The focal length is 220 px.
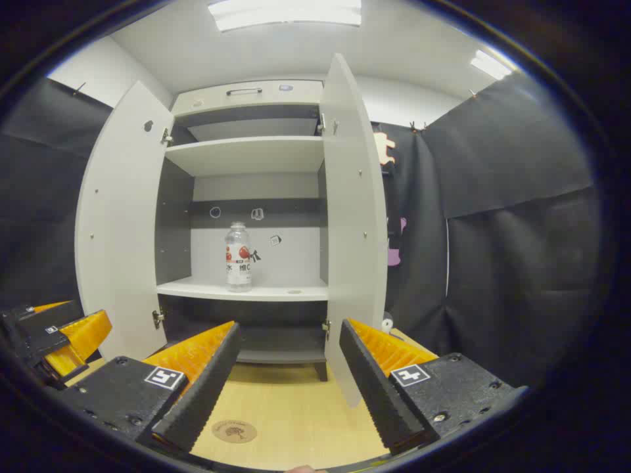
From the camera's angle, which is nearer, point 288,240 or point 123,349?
point 123,349

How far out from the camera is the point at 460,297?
901 millimetres

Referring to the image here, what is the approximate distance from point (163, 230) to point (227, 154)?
32.3 centimetres

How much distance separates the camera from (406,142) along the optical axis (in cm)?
104.5

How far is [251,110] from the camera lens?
506 millimetres

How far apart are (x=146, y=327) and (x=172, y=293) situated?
0.137m

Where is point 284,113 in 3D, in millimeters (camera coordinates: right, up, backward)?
(-81, 434, -549)

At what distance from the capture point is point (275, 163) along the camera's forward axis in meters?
0.650

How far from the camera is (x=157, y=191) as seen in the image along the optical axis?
44.4cm

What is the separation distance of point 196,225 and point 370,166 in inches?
27.91

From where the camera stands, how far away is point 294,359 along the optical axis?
507 mm

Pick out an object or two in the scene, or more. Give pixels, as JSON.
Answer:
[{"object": "coaster", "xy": [233, 431]}]

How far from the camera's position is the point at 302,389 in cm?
48.5

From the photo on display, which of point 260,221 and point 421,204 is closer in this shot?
point 260,221

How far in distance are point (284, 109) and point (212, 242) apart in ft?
1.953

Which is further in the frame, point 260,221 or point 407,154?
point 407,154

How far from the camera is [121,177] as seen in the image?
0.930 feet

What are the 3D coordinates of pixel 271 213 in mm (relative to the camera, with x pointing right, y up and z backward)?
(-164, 100, -769)
